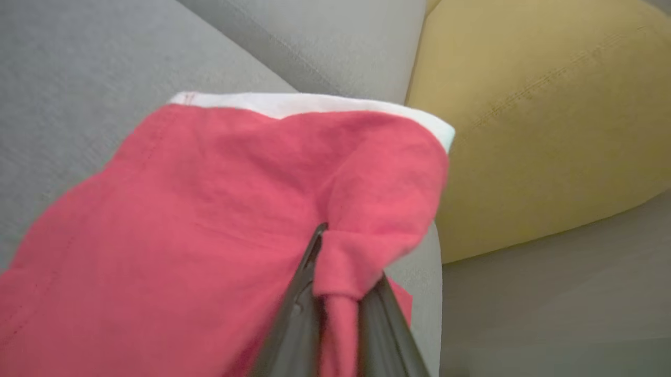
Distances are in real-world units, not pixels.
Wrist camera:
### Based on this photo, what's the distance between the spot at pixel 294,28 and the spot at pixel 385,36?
Around 296 mm

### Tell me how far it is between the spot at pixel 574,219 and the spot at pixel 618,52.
Around 245 mm

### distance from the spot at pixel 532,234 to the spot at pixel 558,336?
Around 167 mm

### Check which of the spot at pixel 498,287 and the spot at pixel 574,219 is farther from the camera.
The spot at pixel 498,287

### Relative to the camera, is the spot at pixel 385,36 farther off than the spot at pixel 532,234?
Yes

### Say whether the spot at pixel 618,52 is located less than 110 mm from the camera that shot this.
No

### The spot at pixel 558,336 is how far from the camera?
Around 386 mm

